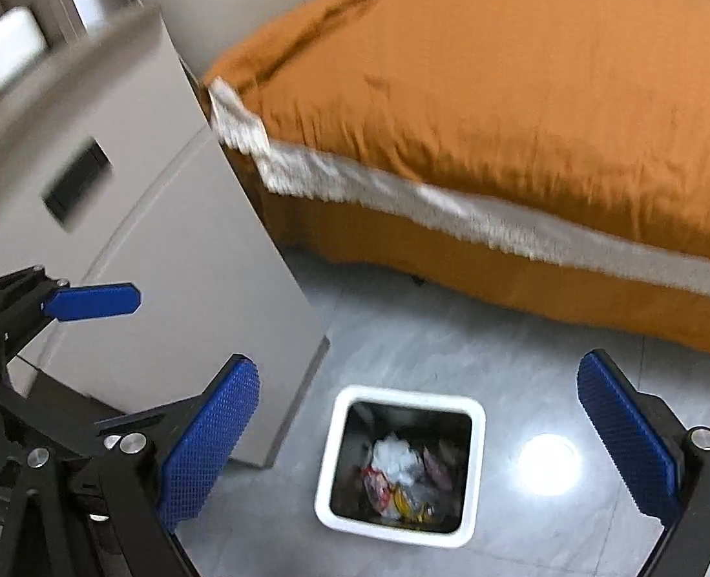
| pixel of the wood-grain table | no wood-grain table visible |
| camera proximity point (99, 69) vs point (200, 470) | point (200, 470) |
